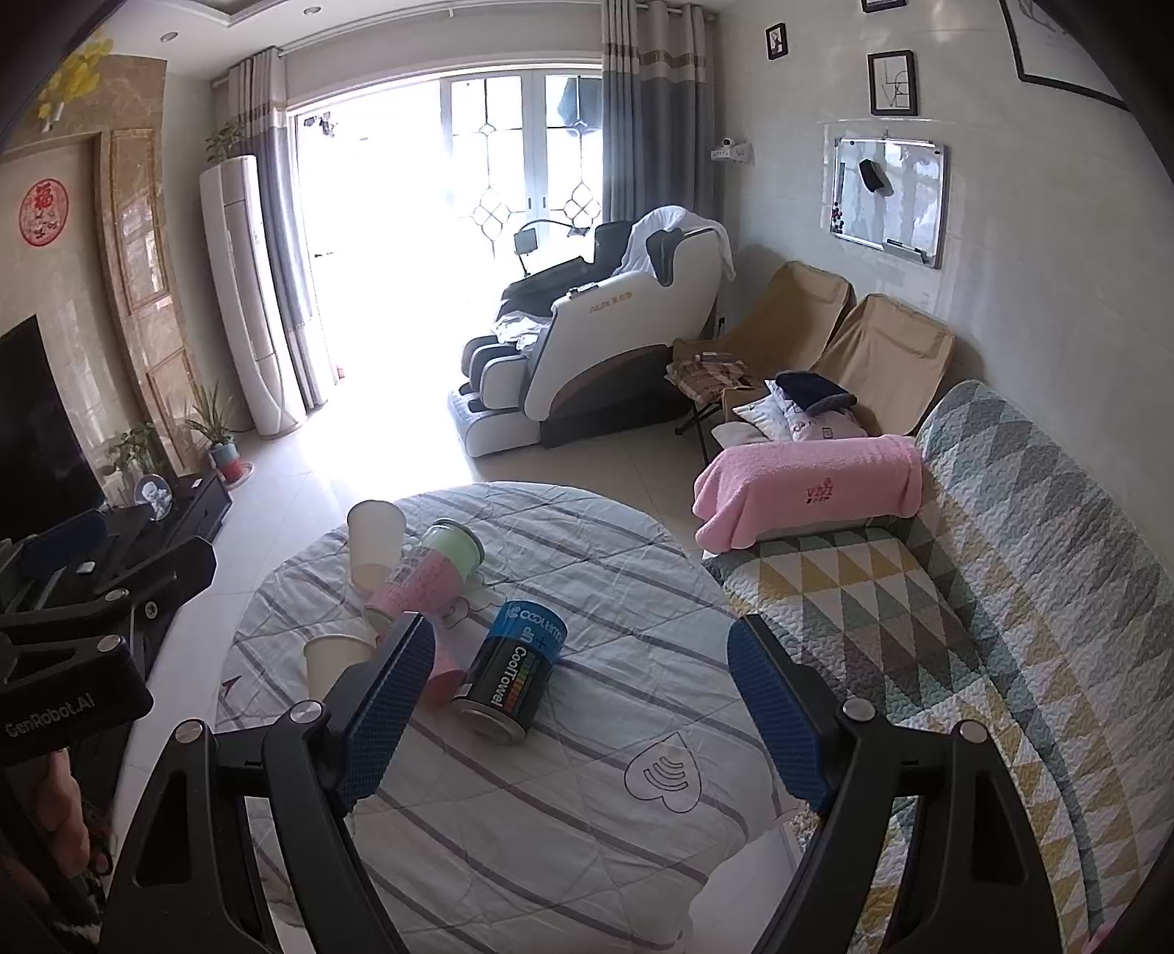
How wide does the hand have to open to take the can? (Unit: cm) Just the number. 6.0
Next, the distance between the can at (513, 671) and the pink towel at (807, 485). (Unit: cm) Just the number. 81.2
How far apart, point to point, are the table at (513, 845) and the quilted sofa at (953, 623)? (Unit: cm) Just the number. 104.0
